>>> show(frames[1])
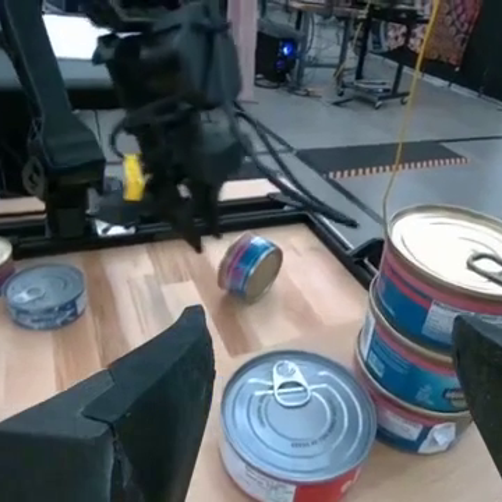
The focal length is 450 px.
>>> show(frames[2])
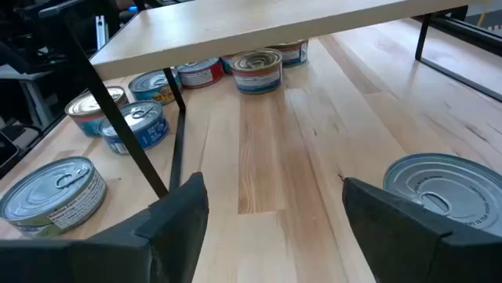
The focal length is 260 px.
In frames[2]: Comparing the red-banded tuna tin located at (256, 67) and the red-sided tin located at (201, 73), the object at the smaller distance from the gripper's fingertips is the red-banded tuna tin.
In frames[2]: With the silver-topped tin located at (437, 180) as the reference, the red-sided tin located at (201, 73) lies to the left in the picture.
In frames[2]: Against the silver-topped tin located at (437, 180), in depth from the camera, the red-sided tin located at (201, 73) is farther.
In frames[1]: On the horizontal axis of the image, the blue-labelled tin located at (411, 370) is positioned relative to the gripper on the right.
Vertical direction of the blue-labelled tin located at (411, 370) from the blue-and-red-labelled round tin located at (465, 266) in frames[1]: down
